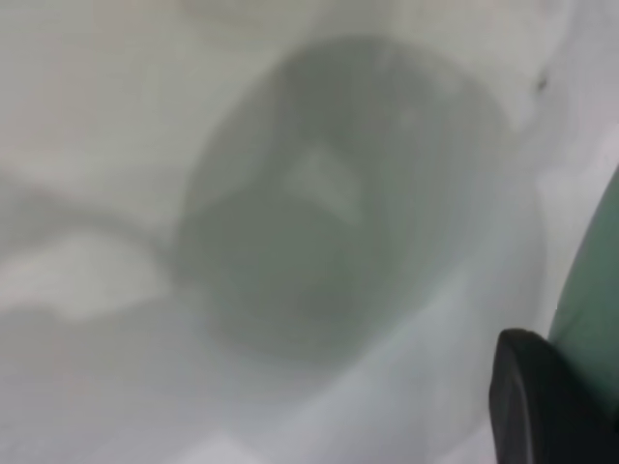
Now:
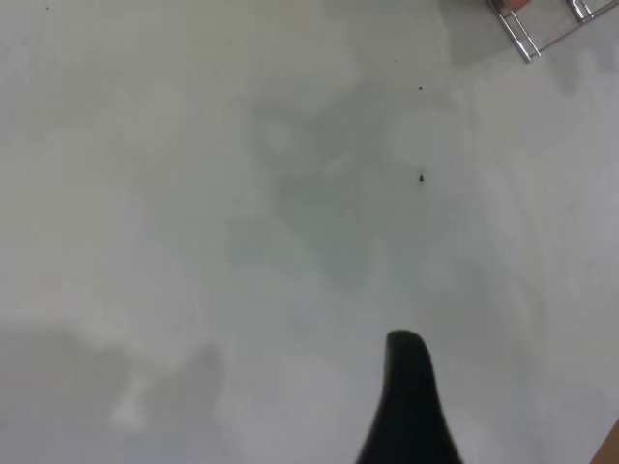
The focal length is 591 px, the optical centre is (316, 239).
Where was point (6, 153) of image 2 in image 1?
out of view
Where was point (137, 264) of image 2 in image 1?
[203, 135]
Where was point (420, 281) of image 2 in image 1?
[520, 217]
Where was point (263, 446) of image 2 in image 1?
[331, 398]
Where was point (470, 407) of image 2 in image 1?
hidden
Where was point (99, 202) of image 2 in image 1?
[159, 34]
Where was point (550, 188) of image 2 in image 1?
out of view
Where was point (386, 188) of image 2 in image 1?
[501, 92]
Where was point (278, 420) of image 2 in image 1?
[351, 369]
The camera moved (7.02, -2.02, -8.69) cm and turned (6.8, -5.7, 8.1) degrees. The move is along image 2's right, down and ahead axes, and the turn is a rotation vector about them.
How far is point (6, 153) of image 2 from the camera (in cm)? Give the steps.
In image 1: out of view, so can't triangulate
Depth ≈ 29.1 cm
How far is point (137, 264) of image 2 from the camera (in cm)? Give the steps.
In image 1: (203, 135)
Lens distortion: small
Corrected for the turn = (203, 135) rotated by (-6.8, 5.7, -8.1) degrees = (256, 219)
Shift in x = 256 − 137 = 119 px
Pixels from centre = 256 − 316 = -60 px
Depth = (focal length × move right − pixels from centre × move ahead) ÷ shift = (591 × 7.02 − (-60) × (-8.69)) ÷ 119 = (4148.82 − 521.4) ÷ 119 = 3627.42 ÷ 119 = 30.5 cm
